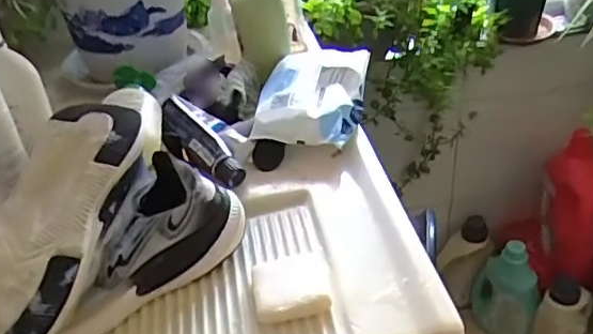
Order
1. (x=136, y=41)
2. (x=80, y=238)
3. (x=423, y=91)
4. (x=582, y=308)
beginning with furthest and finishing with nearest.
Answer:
(x=582, y=308) → (x=423, y=91) → (x=136, y=41) → (x=80, y=238)

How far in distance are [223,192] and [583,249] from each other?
1286 millimetres

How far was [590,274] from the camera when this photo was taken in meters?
1.55

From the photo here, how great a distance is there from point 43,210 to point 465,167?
1303 mm

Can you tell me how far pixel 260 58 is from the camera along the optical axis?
0.86 metres

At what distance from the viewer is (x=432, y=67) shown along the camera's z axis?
1.26 m

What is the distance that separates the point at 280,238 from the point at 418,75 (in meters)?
0.76

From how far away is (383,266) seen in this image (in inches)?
20.81

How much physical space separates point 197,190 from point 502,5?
3.572ft

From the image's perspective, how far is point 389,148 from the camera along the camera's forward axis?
57.59 inches

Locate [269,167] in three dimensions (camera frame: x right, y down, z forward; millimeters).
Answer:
(-30, 1, 676)

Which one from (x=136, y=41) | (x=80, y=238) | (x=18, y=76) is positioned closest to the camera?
(x=80, y=238)

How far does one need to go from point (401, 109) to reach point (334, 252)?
2.905 feet

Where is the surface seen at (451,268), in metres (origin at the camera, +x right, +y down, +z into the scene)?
(0.433, 0.282, 1.669)

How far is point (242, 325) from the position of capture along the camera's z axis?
1.632ft

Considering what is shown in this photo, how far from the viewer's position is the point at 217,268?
554 mm

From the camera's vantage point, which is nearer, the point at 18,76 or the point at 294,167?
the point at 18,76

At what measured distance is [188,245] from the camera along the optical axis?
0.53 metres

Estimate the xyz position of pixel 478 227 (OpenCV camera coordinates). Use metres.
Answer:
(0.498, 0.165, 1.639)

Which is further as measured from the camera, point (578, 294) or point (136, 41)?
point (578, 294)

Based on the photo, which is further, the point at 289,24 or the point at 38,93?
the point at 289,24

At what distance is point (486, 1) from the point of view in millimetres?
1371

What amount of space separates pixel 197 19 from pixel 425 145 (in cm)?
68.3
